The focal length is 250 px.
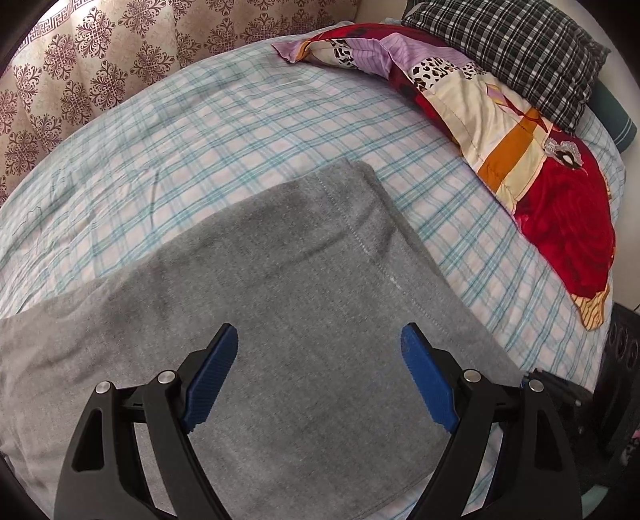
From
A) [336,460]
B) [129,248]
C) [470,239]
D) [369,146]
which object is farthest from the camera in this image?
[369,146]

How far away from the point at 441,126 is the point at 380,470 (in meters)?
0.363

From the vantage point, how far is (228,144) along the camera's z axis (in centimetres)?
23.4

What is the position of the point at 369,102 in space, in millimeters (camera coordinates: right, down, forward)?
(73, -225, 286)

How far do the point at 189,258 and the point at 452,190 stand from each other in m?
0.259

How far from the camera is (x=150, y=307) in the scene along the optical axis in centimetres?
13.9

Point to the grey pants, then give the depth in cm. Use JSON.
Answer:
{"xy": [280, 304], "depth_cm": 15.8}

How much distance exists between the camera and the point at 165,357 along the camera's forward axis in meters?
0.133

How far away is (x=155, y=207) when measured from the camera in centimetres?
19.6

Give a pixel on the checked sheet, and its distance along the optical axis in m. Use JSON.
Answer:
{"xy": [200, 132], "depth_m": 0.241}

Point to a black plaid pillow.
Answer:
(520,52)

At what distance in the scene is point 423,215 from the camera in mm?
216

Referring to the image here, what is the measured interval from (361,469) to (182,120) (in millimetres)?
410

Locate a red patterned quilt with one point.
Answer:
[560,208]

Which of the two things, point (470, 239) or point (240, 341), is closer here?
point (240, 341)

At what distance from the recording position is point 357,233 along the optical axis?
17.9cm

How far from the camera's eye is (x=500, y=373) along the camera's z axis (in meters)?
0.134

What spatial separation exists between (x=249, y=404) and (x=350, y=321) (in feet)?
0.285

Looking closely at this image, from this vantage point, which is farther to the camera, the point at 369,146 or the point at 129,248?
the point at 369,146

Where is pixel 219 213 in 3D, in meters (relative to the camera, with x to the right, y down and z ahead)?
(-0.071, -0.036, 0.168)

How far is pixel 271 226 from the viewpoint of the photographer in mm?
172
